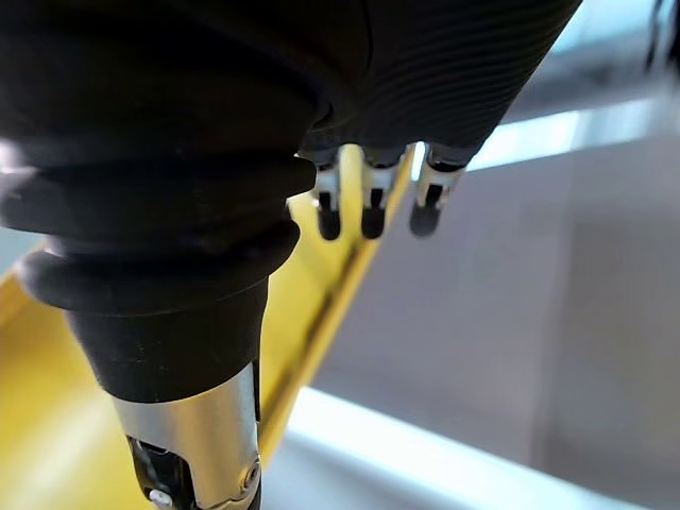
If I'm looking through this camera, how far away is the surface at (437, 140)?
8.6 centimeters.
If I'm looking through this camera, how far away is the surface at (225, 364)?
6.9 centimeters.
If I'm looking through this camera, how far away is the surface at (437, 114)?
7.2 centimeters.
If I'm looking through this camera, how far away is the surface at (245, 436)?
8.5 centimeters.
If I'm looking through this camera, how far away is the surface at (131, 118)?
4.0 centimeters.
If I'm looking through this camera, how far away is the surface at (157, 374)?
6.4 centimeters.
